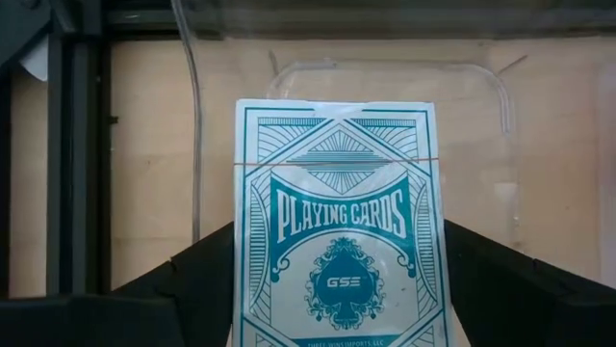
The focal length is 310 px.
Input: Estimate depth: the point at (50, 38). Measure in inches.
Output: 5.9 in
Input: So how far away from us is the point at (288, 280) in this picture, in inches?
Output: 3.3 in
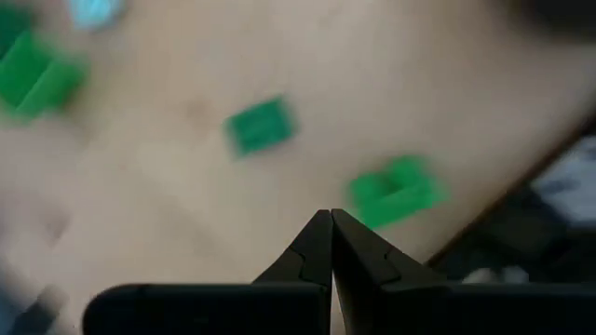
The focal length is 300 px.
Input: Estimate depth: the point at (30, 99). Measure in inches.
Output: 9.2 in
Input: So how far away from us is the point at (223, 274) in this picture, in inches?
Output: 10.6 in
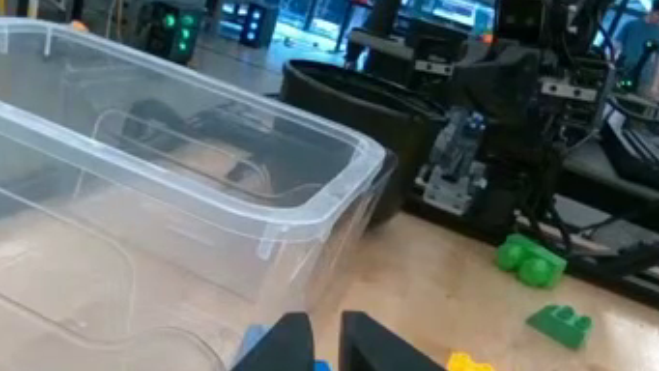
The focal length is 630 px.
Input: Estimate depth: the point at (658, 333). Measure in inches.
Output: 24.4 in
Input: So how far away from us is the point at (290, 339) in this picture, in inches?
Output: 3.6 in
